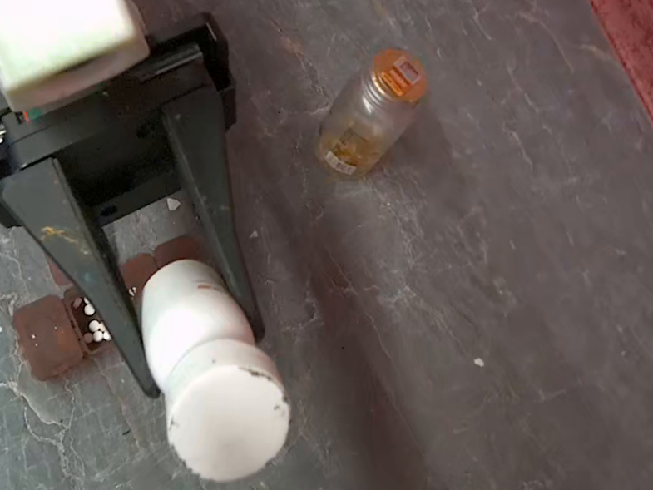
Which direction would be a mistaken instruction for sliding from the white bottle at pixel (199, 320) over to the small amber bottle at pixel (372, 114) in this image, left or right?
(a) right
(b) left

(b) left

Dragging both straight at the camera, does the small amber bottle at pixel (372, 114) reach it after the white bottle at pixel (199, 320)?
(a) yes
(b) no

(a) yes

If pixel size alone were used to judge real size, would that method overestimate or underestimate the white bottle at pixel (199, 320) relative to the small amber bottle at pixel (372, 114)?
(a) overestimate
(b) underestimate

(a) overestimate

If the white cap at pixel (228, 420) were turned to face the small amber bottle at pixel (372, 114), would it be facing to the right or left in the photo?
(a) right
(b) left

(a) right

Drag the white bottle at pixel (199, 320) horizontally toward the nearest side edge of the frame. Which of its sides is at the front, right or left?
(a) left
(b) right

(a) left

